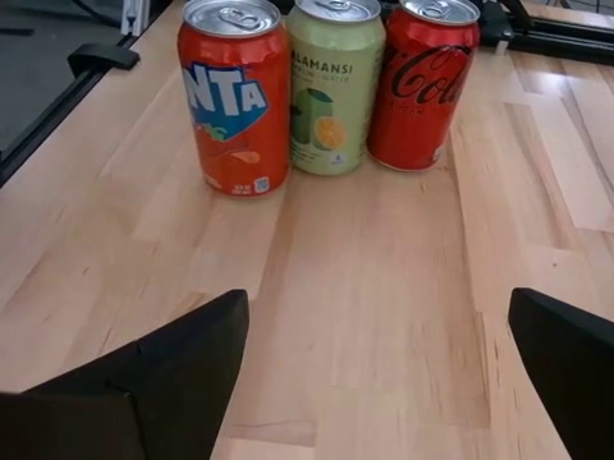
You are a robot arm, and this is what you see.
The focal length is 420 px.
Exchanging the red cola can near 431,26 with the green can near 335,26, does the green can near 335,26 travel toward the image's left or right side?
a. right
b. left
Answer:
a
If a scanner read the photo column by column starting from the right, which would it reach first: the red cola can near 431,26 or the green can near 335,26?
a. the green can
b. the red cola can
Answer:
b
